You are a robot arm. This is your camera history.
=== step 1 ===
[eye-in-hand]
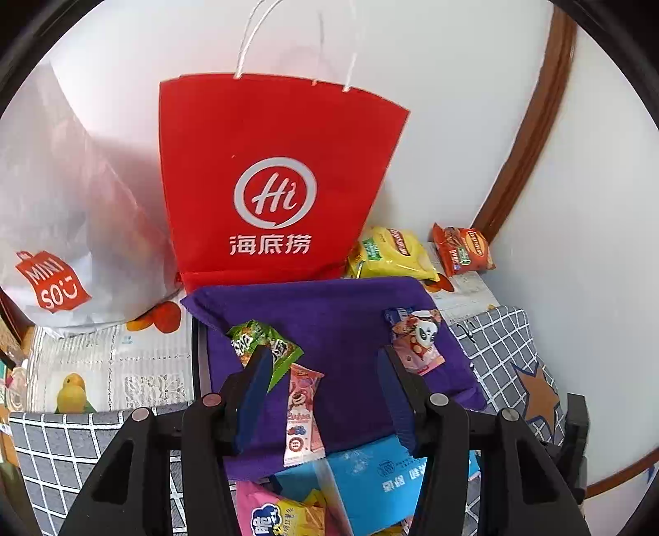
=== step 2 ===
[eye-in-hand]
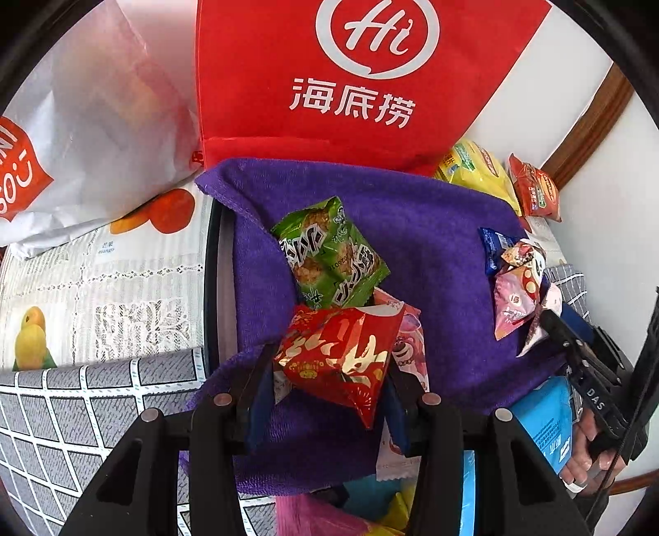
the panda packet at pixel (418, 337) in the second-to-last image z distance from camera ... 28.4 centimetres
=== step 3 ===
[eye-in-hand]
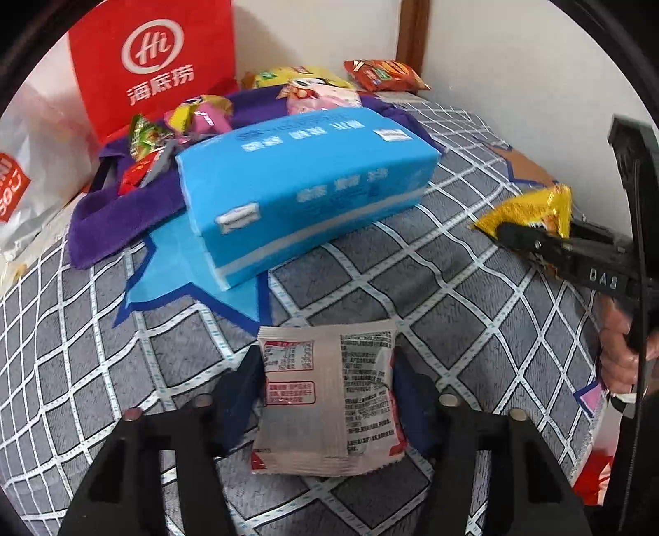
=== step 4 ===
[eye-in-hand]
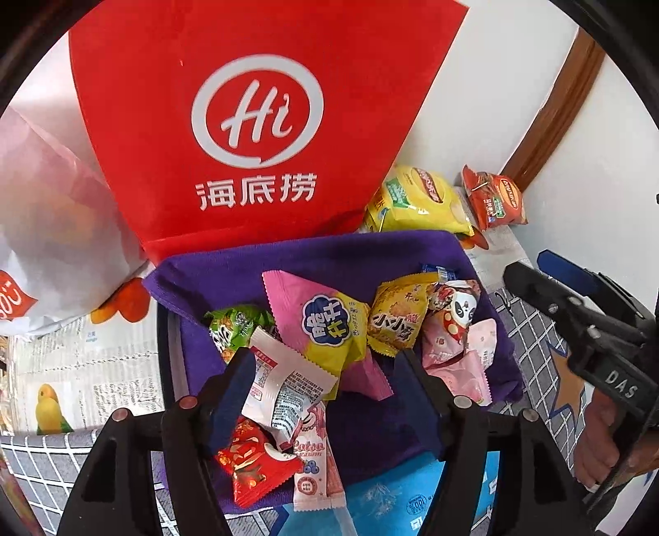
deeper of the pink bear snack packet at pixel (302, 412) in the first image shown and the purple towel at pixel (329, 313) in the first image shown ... the purple towel
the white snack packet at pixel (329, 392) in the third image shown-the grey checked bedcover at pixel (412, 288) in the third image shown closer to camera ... the white snack packet
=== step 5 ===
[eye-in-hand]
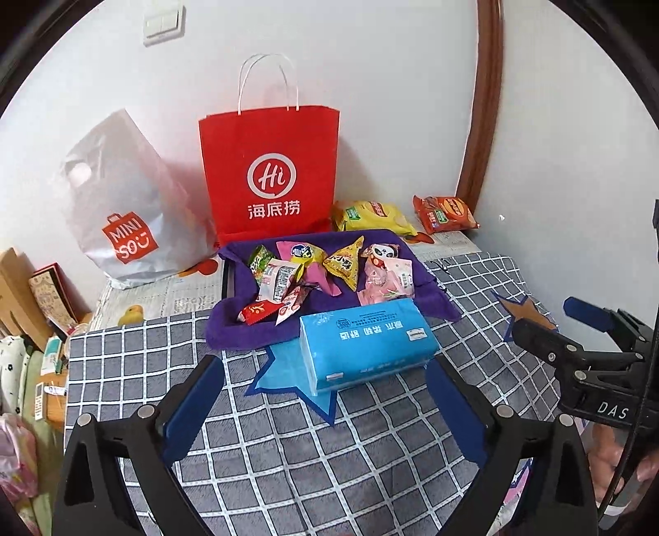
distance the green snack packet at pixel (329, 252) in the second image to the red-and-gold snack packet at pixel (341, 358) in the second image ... 6.4 centimetres
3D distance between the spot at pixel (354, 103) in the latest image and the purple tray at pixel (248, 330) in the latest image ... 51.3 centimetres
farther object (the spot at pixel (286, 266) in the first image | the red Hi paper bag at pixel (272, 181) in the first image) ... the spot at pixel (286, 266) in the first image
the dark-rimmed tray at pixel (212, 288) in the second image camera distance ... 13.0 centimetres
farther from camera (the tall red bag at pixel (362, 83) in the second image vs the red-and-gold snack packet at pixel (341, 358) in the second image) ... the tall red bag
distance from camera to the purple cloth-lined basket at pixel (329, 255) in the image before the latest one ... 25.2 centimetres
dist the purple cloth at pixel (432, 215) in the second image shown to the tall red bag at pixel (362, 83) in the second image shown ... 14.6 centimetres
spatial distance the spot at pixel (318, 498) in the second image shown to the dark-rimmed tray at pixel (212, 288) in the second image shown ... 13.7 centimetres
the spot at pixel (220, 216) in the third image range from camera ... 9.8 centimetres
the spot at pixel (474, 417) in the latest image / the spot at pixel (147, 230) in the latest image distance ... 46.5 centimetres
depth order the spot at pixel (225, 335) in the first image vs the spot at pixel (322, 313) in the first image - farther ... the spot at pixel (322, 313) in the first image
